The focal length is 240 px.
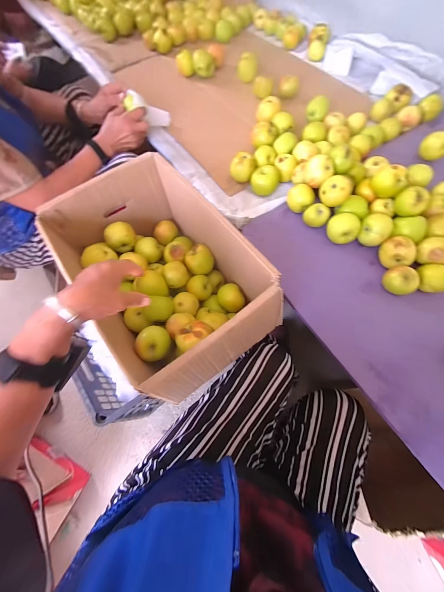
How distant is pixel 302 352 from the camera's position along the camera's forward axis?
830 millimetres

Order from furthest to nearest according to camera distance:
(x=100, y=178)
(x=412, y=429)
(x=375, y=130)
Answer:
(x=375, y=130) → (x=100, y=178) → (x=412, y=429)

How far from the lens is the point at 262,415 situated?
412 millimetres

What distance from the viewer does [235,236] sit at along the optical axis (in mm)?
416

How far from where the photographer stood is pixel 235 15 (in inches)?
35.86

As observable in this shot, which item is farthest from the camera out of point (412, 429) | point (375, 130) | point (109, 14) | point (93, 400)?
point (109, 14)

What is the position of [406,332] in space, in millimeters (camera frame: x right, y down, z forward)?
(366, 73, 475)

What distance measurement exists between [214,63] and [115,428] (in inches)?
49.72

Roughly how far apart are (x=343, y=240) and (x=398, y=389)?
11.85 inches

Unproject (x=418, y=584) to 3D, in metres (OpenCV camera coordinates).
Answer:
(0.504, 0.738, 0.615)

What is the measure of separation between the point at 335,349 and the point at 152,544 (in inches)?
15.26

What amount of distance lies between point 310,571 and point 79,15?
67.50 inches

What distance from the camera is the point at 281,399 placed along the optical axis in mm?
430

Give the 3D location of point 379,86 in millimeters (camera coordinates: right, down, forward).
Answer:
(476, -634, 726)

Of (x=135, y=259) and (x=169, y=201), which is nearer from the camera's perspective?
(x=135, y=259)

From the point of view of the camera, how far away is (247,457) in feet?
1.323

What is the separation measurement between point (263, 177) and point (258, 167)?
0.042 metres

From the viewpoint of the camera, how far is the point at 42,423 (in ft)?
2.582

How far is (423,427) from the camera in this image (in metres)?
0.386

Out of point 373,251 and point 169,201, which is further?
point 169,201

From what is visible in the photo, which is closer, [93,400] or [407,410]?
[407,410]

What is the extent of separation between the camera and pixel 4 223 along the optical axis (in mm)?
594

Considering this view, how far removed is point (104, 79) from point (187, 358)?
1.063m
